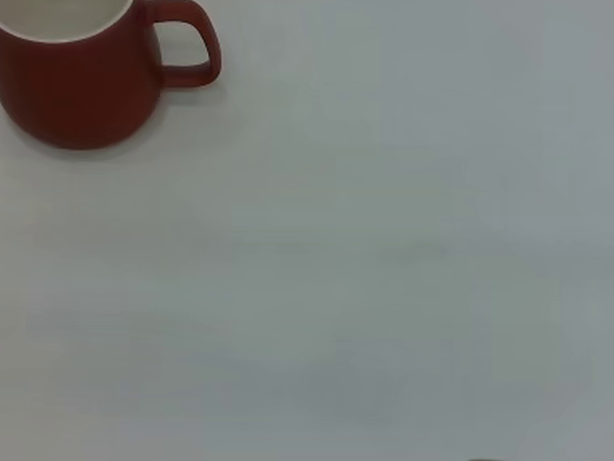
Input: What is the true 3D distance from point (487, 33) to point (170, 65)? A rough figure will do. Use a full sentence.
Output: The segment joining point (487, 33) and point (170, 65) has a length of 8 inches.
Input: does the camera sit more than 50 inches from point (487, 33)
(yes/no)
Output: no
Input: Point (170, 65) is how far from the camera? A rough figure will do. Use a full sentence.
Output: From the look of it, point (170, 65) is 22 inches from the camera.
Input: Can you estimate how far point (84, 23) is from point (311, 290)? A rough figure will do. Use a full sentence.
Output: From point (311, 290) to point (84, 23) it is 8 inches.
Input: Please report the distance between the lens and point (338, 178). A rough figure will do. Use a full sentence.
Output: In camera coordinates, point (338, 178) has a depth of 22 inches.
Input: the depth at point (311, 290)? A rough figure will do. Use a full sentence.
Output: Point (311, 290) appears at a camera distance of 20 inches.
